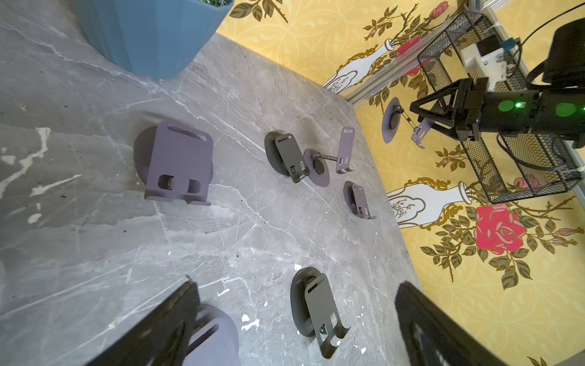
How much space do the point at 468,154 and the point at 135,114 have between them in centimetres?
71.1

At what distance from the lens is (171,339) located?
0.271ft

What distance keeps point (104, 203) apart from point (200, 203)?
0.078 metres

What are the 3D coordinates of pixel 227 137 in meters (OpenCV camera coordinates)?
(-0.098, -0.055, 0.303)

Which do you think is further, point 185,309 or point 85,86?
point 85,86

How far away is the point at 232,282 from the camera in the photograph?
234 mm

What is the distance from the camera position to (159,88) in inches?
9.93

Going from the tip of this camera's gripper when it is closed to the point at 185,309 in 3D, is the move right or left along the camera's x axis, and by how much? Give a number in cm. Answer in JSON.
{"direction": "left", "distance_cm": 4.7}

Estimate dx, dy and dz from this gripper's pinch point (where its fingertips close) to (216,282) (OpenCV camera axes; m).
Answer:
(-0.084, 0.057, 0.127)

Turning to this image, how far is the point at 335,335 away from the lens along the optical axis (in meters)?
0.291

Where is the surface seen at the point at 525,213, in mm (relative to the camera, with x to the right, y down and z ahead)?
(606, 88, 532)

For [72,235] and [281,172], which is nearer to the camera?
[72,235]

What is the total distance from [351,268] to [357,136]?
1.393 feet

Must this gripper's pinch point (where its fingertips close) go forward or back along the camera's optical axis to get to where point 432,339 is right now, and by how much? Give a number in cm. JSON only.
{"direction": "back", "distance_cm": 2.7}

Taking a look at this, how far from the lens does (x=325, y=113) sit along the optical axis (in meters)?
0.572

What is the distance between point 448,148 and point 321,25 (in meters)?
0.507

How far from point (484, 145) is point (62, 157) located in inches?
32.85

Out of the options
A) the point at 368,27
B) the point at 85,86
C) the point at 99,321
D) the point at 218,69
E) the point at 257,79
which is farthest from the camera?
the point at 368,27

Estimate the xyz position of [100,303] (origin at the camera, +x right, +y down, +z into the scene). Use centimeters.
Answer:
(-15.0, 9.2, 15.8)

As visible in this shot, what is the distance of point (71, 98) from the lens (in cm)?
18.8

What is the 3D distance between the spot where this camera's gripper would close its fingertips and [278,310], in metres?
0.200

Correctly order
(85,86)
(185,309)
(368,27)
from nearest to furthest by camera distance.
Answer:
(185,309) → (85,86) → (368,27)

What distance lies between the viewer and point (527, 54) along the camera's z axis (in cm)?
51.2

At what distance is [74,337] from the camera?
0.144 m

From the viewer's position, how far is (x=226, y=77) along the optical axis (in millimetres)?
344

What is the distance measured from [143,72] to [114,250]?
7.17 inches

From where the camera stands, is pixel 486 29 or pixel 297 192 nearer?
pixel 297 192
